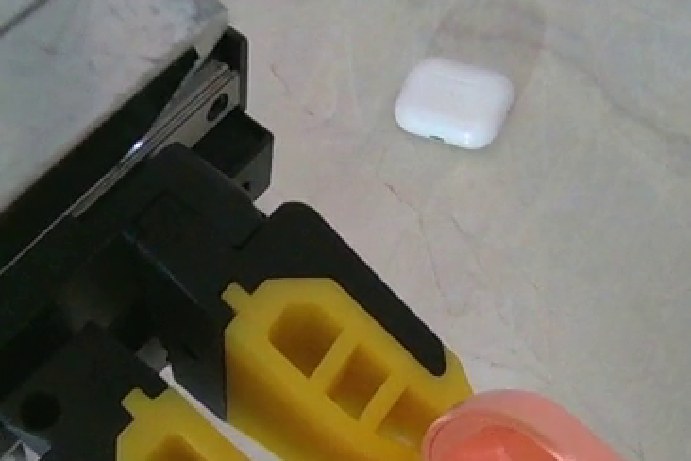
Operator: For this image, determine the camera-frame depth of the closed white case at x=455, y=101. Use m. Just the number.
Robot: 0.399
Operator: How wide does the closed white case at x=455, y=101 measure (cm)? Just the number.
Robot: 5.7
